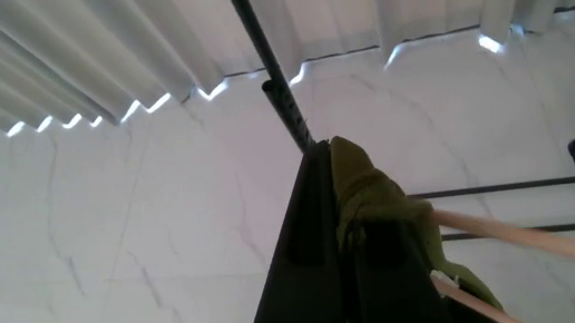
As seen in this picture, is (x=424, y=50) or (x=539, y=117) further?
(x=424, y=50)

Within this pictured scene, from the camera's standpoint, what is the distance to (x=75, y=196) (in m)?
1.67

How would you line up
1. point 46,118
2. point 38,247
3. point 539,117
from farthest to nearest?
point 46,118 → point 38,247 → point 539,117

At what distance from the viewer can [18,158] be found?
6.287ft

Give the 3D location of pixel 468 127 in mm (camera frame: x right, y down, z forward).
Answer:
(632, -118, 1226)

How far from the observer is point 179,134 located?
1637 mm

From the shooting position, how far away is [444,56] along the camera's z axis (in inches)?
54.55

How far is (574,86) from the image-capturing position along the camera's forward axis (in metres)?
1.17

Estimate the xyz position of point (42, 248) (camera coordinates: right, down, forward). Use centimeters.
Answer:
(-105.8, 38.0, 158.8)

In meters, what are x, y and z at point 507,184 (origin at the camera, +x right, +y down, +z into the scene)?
(0.688, 0.071, 1.092)

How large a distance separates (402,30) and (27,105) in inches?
71.82

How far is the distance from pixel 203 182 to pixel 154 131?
0.41m

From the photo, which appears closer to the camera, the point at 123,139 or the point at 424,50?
the point at 424,50

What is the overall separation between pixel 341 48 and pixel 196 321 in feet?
3.91

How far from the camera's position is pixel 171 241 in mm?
1403

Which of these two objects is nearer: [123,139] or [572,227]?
[572,227]

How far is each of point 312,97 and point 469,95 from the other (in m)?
0.60

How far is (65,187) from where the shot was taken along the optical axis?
171.7cm

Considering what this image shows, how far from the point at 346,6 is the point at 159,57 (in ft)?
2.61

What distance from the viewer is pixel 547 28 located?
1292 mm

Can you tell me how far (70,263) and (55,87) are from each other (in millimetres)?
772

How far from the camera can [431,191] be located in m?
1.17

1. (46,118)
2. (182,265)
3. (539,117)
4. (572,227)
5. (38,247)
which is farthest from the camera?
(46,118)
